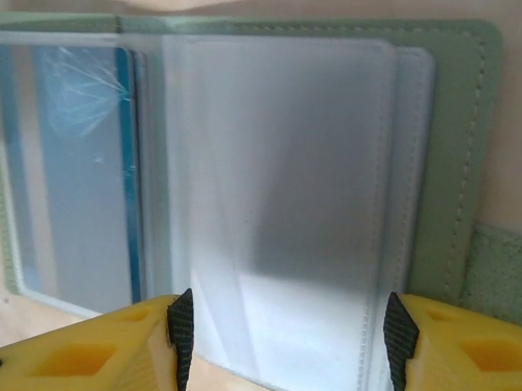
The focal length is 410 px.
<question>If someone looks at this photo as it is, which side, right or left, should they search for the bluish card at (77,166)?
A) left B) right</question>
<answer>A)</answer>
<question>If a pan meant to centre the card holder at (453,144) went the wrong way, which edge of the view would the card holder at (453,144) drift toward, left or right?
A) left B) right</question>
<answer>B)</answer>
